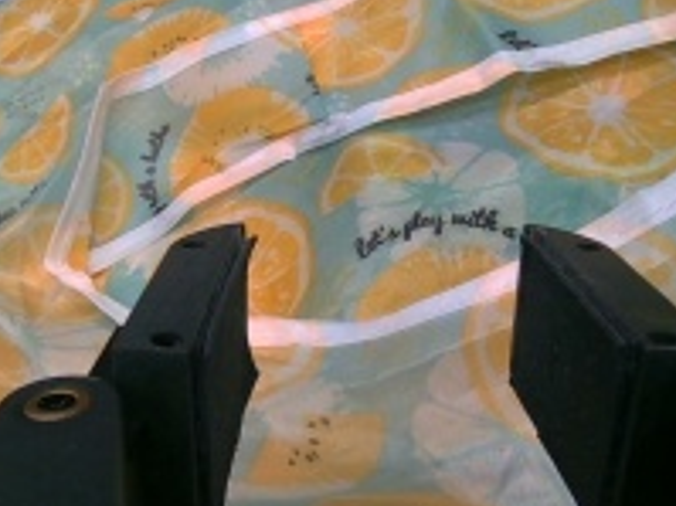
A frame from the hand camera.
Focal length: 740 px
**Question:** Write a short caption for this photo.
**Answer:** Gripper over citrus-print fabric

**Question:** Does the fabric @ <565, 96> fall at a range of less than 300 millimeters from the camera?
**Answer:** Yes.

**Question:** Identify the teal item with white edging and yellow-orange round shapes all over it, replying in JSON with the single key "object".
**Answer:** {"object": "fabric item with a citrus print"}

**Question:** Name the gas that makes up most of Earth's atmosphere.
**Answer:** Nitrogen

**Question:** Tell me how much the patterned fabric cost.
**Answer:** Can't tell from the photo

